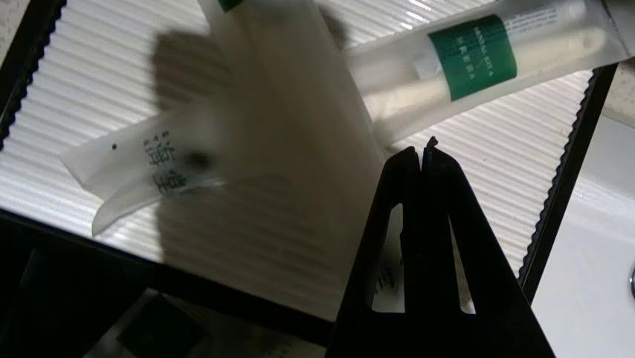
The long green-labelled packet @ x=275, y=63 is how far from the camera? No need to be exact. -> About 18 cm from the camera.
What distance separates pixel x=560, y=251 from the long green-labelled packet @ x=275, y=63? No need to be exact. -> Around 36 cm, point to point.
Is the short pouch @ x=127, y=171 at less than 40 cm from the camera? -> Yes.
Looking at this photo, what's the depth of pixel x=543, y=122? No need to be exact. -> The camera is 20 cm from pixel x=543, y=122.
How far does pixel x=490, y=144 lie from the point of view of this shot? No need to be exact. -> 20 cm, roughly.
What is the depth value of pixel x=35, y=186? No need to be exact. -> Roughly 19 cm from the viewpoint.
